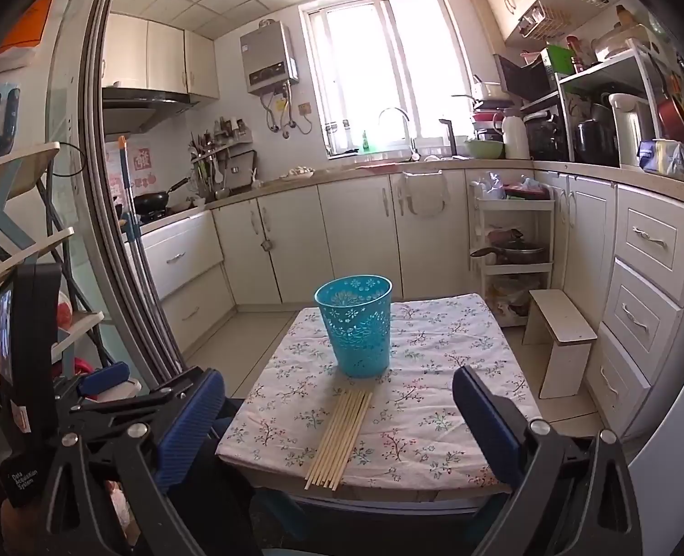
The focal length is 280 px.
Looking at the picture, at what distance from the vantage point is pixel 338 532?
495 mm

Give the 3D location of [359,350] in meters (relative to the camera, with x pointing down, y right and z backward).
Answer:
(0.123, 0.030, -0.465)

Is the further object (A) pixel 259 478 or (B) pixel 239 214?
(B) pixel 239 214

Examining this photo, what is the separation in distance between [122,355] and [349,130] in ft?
6.11

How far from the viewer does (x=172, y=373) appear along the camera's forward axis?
0.58 metres

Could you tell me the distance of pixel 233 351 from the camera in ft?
4.68

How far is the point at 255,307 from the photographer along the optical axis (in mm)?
1793

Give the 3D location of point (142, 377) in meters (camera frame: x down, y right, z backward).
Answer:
(0.243, -0.502, -0.537)

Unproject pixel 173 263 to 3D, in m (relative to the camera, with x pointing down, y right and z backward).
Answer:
(-0.085, -0.872, -1.264)

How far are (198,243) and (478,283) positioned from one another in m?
1.51

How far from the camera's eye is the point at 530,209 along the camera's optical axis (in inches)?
36.89

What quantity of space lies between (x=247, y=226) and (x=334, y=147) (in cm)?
85.7

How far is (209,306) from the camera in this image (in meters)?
1.58

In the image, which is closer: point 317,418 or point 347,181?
point 317,418

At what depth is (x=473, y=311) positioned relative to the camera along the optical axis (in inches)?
24.66

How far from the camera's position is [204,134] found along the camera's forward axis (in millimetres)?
1851

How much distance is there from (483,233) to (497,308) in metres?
0.37

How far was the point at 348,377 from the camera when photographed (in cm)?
50.3

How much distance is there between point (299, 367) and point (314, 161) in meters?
1.66

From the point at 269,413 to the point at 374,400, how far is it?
0.598 ft

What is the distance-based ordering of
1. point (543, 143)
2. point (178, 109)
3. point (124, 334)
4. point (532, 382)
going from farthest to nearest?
1. point (178, 109)
2. point (543, 143)
3. point (532, 382)
4. point (124, 334)

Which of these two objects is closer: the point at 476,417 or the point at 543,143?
the point at 476,417

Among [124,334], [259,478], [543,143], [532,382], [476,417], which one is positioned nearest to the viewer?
[476,417]
